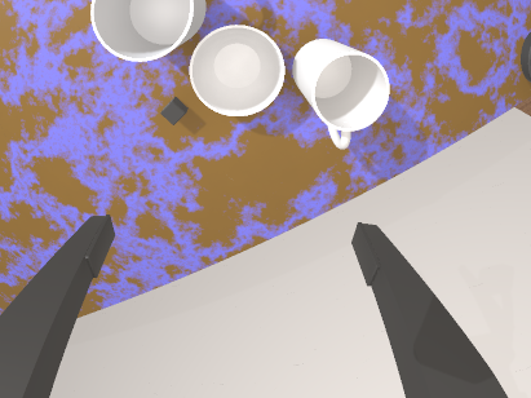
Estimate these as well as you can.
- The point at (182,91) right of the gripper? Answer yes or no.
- No.
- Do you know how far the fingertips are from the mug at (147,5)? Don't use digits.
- Thirty-one centimetres.
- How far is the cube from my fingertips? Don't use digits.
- Twenty-eight centimetres.
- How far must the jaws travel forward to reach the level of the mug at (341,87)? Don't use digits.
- Twenty-eight centimetres.
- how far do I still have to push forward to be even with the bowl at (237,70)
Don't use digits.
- Twenty-eight centimetres.
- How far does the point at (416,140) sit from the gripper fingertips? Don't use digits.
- Thirty-nine centimetres.
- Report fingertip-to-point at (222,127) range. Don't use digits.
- Thirty centimetres.
